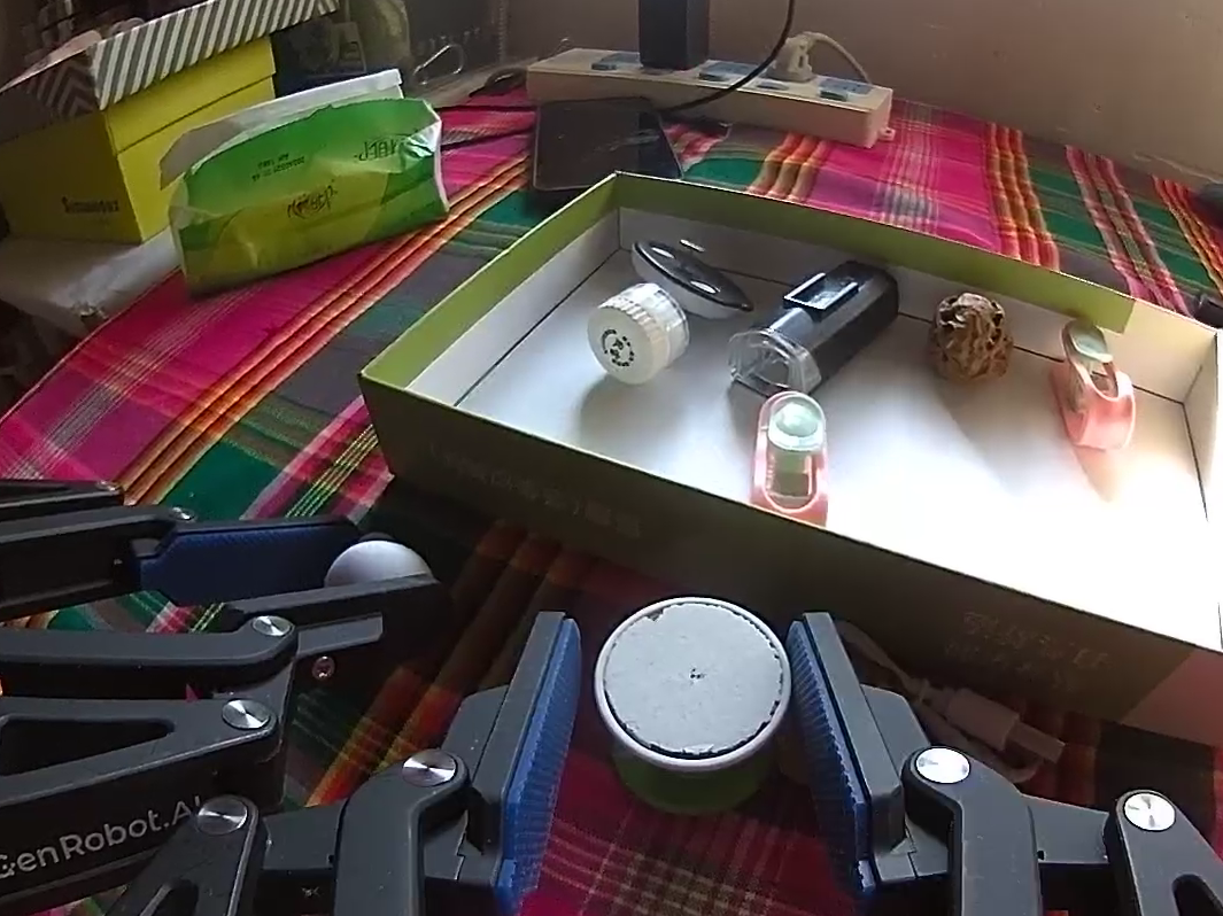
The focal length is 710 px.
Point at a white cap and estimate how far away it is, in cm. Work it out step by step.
Position in the image: (639, 330)
Edge pixels: (599, 362), (676, 303)
Size in the image = √((676 − 599)² + (362 − 303)²) = 97 px
True size ≈ 3.0 cm
Depth = focal length × true size ÷ size in the image = 710 × 3.0 ÷ 97 = 22.0 cm
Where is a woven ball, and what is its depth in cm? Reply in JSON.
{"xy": [970, 346], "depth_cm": 20.6}
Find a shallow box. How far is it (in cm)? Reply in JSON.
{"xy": [933, 517], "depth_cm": 18.2}
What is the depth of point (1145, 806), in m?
0.06
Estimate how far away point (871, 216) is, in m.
0.32
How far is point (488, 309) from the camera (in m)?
0.21
